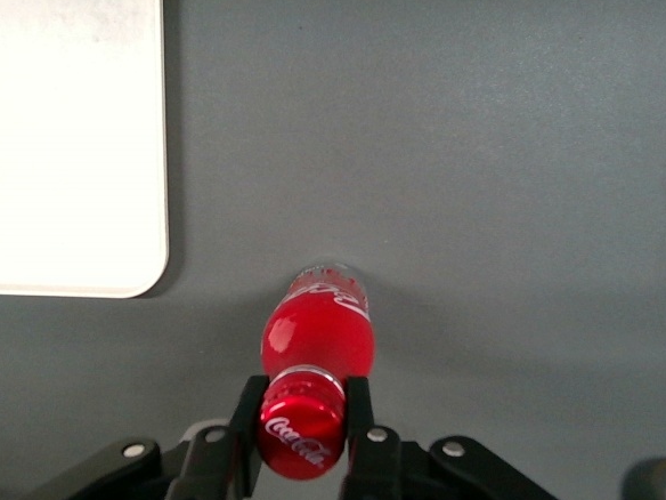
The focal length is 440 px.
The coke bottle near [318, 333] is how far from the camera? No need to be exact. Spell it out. seven inches
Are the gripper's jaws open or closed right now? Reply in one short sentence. They are partly open, with one finger on each side of the bottle's cap.
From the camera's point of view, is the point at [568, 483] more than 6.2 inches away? yes
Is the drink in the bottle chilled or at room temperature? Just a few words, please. Can't tell from a photo
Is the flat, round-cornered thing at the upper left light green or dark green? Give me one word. White
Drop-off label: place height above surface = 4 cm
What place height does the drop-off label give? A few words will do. 4 cm above the surface
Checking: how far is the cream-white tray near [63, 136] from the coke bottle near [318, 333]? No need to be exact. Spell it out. ten inches
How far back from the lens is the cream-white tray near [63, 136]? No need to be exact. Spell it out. twelve inches
